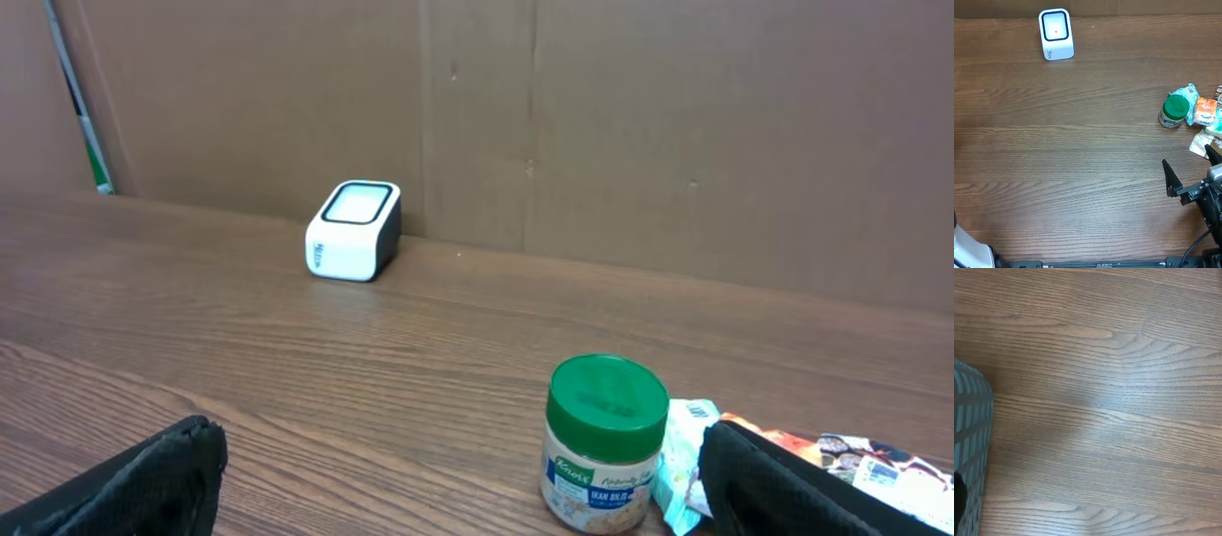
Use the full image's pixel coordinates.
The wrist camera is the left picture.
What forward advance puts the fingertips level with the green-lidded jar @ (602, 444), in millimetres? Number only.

115

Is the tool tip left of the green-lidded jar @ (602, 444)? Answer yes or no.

yes

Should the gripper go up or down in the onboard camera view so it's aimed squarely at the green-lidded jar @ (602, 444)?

down

